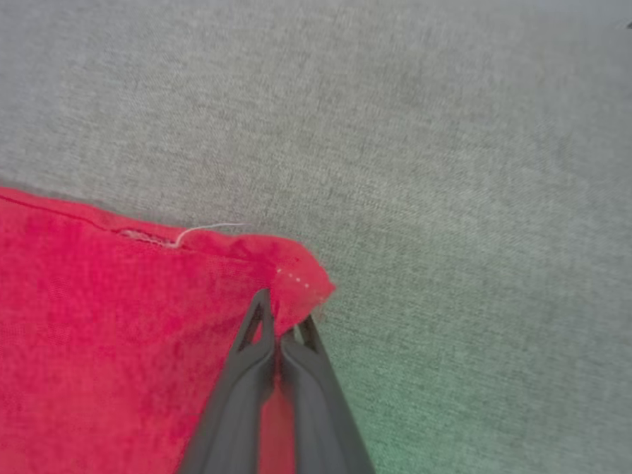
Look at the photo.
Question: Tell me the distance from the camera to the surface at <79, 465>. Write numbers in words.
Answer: ninety-two millimetres

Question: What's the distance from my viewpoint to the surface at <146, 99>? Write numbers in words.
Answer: one hundred thirty-nine millimetres

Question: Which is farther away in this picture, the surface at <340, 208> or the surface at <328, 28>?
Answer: the surface at <328, 28>

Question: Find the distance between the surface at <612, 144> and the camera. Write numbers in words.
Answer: one hundred forty-two millimetres

